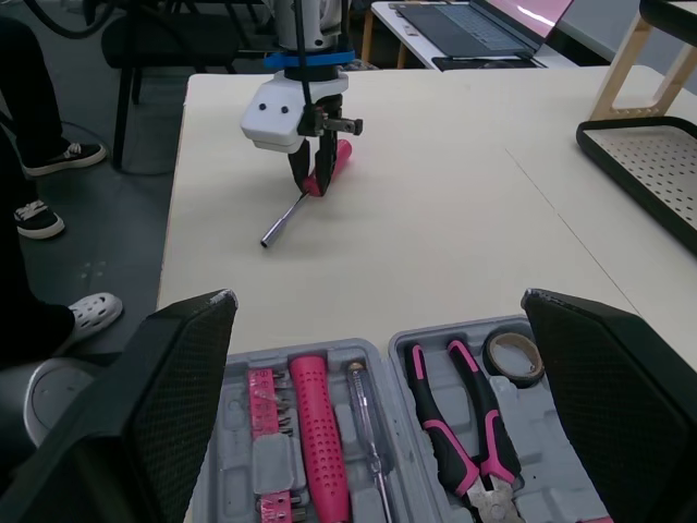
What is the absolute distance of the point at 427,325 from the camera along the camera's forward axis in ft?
1.102

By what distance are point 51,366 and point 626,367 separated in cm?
39.9

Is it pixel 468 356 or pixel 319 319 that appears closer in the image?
pixel 468 356

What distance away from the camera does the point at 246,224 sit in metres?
0.404

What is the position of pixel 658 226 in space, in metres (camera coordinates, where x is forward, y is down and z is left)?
(0.442, -0.039, -0.323)

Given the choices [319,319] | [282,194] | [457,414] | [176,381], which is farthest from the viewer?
[282,194]

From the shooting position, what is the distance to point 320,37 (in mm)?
331

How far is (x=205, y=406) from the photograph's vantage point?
0.080 meters

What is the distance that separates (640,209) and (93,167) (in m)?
1.740

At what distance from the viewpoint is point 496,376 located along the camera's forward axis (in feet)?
0.948

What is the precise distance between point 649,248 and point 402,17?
0.976 m

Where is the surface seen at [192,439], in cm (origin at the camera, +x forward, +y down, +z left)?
(7.4, 3.1, 2.8)

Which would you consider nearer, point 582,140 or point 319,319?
point 319,319

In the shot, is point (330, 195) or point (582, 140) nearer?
point (330, 195)

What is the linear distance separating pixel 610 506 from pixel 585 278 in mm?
356

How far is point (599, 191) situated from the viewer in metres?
0.479

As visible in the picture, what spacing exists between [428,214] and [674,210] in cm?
25.5

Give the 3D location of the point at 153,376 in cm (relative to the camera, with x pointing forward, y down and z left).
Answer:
(6.2, 1.7, 2.9)

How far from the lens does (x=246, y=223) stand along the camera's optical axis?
1.324 feet

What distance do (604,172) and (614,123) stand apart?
0.096 meters

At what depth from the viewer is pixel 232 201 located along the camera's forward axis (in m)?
0.426

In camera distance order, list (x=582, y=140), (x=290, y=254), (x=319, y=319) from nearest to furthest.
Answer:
(x=319, y=319) < (x=290, y=254) < (x=582, y=140)

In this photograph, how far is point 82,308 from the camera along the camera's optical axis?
3.572ft
